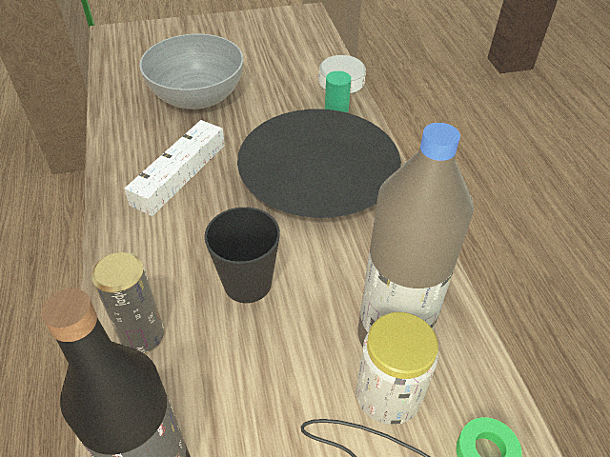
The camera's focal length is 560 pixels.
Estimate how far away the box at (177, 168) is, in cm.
84.0
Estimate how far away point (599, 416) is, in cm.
141.8
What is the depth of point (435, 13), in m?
2.787
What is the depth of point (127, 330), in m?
0.630
